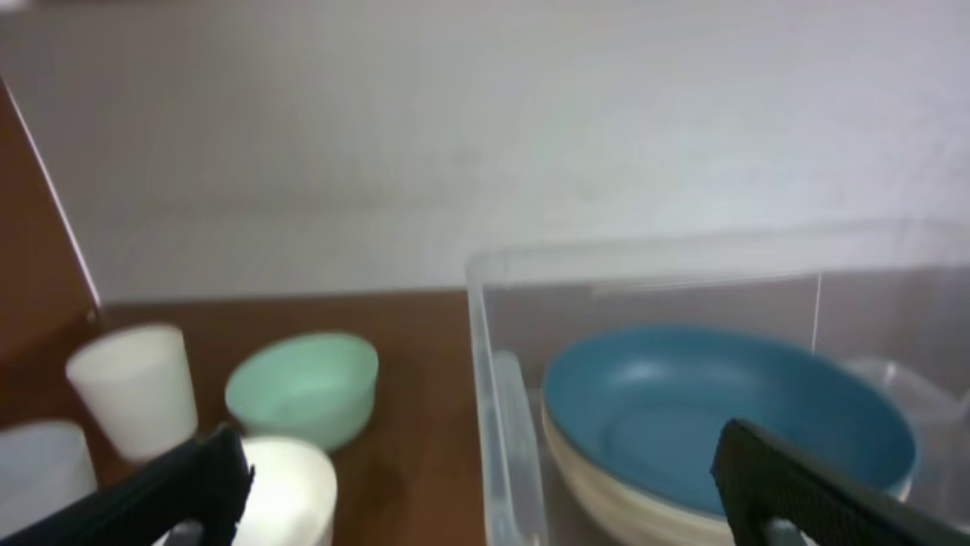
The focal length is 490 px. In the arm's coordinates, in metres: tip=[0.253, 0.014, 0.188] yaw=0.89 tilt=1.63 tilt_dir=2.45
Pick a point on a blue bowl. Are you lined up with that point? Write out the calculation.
Blue bowl: pixel (647, 387)
Spot straight below the gripper: below the image
Error right in the image ≈ 0.117 m
Error up in the image ≈ 0.239 m
Image right, in the arm's axes = (cos(yaw), sin(yaw)) = (cos(0.89), sin(0.89)) = (0.629, 0.777)
Image up, in the arm's axes = (-sin(yaw), cos(yaw)) = (-0.777, 0.629)
Move = error right * image right + error up * image up = 0.117 * (0.629, 0.777) + 0.239 * (-0.777, 0.629) = (-0.112, 0.241) m
Goal = tip + move = (0.253, 0.014) + (-0.112, 0.241) = (0.141, 0.255) m
Length of the move = sqrt((-0.112)^2 + 0.241^2) = 0.266 m
Lined up (within 0.02 m)? 0.266 >= 0.02, so no
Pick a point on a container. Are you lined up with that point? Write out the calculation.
Container: pixel (854, 290)
Spot straight below the gripper: below the image
Error right in the image ≈ 0.302 m
Error up in the image ≈ 0.293 m
Image right, in the arm's axes = (cos(yaw), sin(yaw)) = (cos(0.89), sin(0.89)) = (0.629, 0.777)
Image up, in the arm's axes = (-sin(yaw), cos(yaw)) = (-0.777, 0.629)
Move = error right * image right + error up * image up = 0.302 * (0.629, 0.777) + 0.293 * (-0.777, 0.629) = (-0.038, 0.419) m
Goal = tip + move = (0.253, 0.014) + (-0.038, 0.419) = (0.215, 0.433) m
Length of the move = sqrt((-0.038)^2 + 0.419^2) = 0.421 m
Lined up (within 0.02 m)? 0.421 >= 0.02, so no
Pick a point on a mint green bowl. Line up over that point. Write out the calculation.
Mint green bowl: pixel (300, 385)
Spot straight below the gripper: below the image
Error right in the image ≈ -0.177 m
Error up in the image ≈ 0.296 m
Image right, in the arm's axes = (cos(yaw), sin(yaw)) = (cos(0.89), sin(0.89)) = (0.629, 0.777)
Image up, in the arm's axes = (-sin(yaw), cos(yaw)) = (-0.777, 0.629)
Move = error right * image right + error up * image up = -0.177 * (0.629, 0.777) + 0.296 * (-0.777, 0.629) = (-0.341, 0.049) m
Goal = tip + move = (0.253, 0.014) + (-0.341, 0.049) = (-0.088, 0.063) m
Length of the move = sqrt((-0.341)^2 + 0.049^2) = 0.345 m
Lined up before the move (within 0.02 m)? 0.345 >= 0.02, so no
